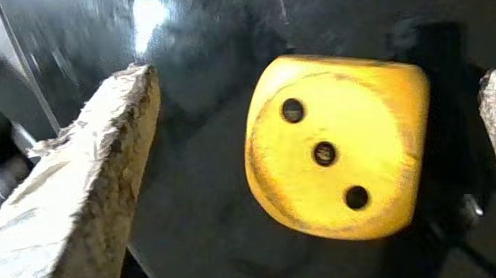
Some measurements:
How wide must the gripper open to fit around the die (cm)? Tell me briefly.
Looks like 4.7 cm.
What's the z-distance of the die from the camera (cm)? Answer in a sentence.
That's 12.1 cm.
